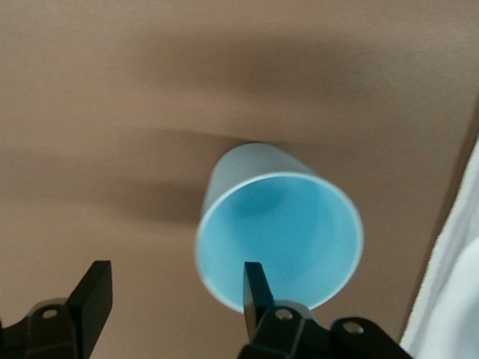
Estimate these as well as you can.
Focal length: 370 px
**How far am I from the blue cup seen at [281, 228], measured at the fingertips? Report lengths in inches. No need to be exact. Return JSON.**
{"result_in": 4}

